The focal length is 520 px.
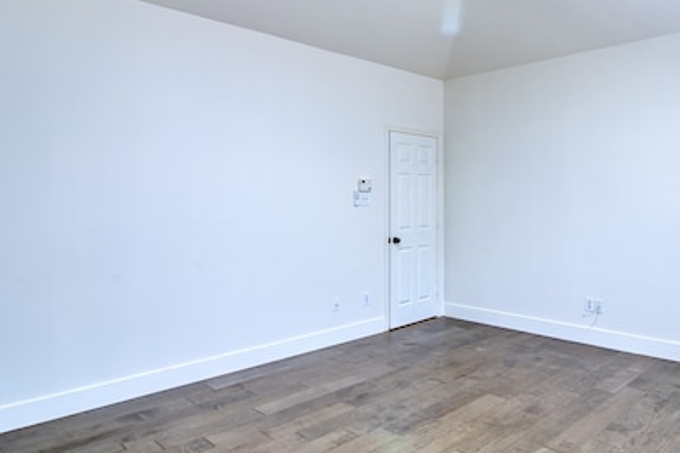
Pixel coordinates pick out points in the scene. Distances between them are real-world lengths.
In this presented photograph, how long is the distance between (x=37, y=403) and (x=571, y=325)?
13.9 ft

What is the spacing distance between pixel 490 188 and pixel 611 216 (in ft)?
4.50

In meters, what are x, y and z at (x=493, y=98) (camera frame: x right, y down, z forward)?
(1.66, -1.38, 5.36)

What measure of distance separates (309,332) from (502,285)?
2.09 metres

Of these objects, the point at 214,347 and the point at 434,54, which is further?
the point at 434,54

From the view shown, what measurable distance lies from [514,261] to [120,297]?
359 centimetres

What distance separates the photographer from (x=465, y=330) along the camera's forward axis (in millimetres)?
5307

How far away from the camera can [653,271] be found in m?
4.15

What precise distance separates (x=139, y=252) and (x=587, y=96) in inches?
157

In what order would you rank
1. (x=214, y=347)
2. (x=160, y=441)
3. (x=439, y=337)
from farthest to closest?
(x=439, y=337) > (x=214, y=347) > (x=160, y=441)

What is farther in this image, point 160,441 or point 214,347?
point 214,347

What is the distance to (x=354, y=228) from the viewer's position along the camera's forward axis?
16.9 feet

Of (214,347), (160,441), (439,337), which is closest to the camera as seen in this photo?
(160,441)

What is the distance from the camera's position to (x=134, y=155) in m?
3.85

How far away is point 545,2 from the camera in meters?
4.01

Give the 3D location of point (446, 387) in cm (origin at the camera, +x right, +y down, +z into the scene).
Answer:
(80, 119, 375)

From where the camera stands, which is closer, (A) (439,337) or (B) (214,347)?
(B) (214,347)

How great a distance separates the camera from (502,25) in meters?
4.51

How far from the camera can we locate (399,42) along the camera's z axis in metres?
4.94

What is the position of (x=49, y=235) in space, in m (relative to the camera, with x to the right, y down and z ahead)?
(-1.78, 0.05, 3.57)

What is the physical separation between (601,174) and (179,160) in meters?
3.59

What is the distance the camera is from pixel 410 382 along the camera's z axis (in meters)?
3.91

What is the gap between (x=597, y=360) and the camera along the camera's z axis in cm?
416
